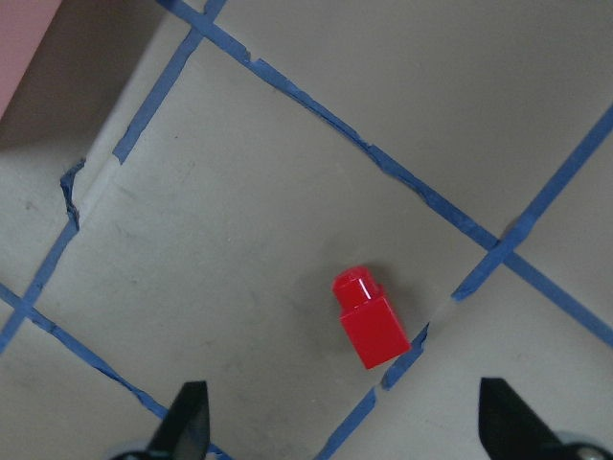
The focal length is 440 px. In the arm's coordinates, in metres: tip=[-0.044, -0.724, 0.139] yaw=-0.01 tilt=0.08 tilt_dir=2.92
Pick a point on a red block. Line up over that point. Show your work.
Red block: pixel (369, 320)
Spot straight below the gripper: (343, 312)
Offset right in the picture ≈ 0.015 m
Offset up in the picture ≈ -0.005 m
Picture right, in the arm's axes = (cos(yaw), sin(yaw)) = (cos(-0.01), sin(-0.01)) = (1.000, -0.010)
Picture up, in the arm's axes = (-sin(yaw), cos(yaw)) = (0.010, 1.000)
Move = offset right × picture right + offset up × picture up = 0.015 × (1.000, -0.010) + (-0.005) × (0.010, 1.000) = (0.015, -0.005) m
Target = tip + move = (-0.044, -0.724) + (0.015, -0.005) = (-0.029, -0.729) m
Distance to move = √(0.015² + (-0.005)²) = 0.016 m
Lined up to begin with (within 0.02 m)? 0.016 < 0.02, so yes
